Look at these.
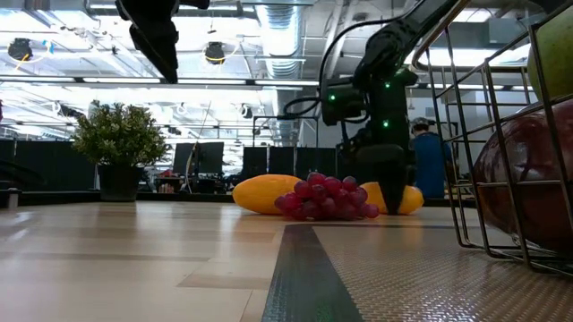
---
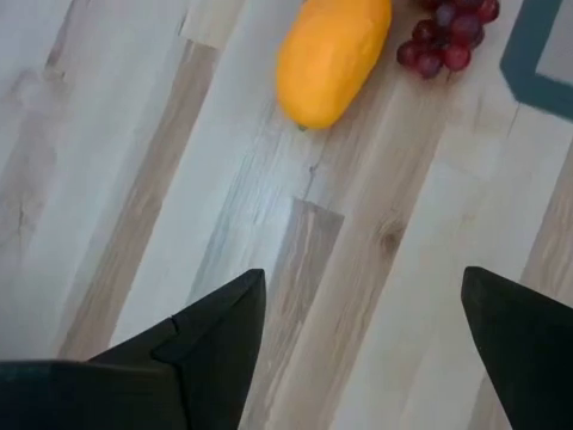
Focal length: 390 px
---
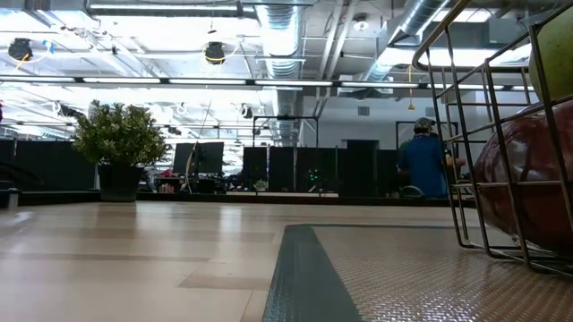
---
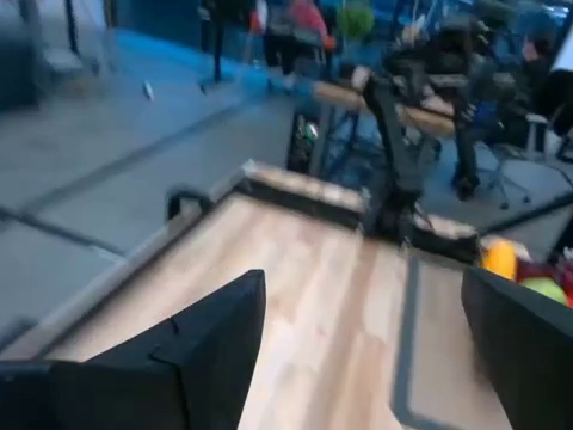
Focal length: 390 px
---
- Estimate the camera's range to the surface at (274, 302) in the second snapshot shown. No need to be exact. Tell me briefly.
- Around 283 millimeters.
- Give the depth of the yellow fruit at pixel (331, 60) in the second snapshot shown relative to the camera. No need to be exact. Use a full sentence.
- The camera is 244 millimeters from the yellow fruit at pixel (331, 60) in the second snapshot shown.
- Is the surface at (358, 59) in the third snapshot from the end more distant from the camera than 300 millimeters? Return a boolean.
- false
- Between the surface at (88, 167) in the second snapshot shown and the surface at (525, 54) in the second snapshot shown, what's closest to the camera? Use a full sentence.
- The nearer one is the surface at (525, 54) in the second snapshot shown.
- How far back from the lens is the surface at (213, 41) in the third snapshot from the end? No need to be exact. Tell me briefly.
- 302 millimeters.
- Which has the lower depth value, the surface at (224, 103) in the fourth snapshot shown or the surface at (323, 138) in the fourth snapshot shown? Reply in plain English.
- Going with the surface at (323, 138) in the fourth snapshot shown.
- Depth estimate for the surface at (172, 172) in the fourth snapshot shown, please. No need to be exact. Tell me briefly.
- It's roughly 2721 millimeters from the lens.
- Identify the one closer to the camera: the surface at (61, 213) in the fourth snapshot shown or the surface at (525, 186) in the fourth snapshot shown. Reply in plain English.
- Looks like the surface at (61, 213) in the fourth snapshot shown.
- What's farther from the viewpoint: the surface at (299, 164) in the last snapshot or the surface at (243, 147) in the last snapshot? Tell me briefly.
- The surface at (243, 147) in the last snapshot, by depth.
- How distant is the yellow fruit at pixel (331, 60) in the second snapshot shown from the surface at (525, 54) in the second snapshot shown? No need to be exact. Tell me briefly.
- Straight line: 146 millimeters.
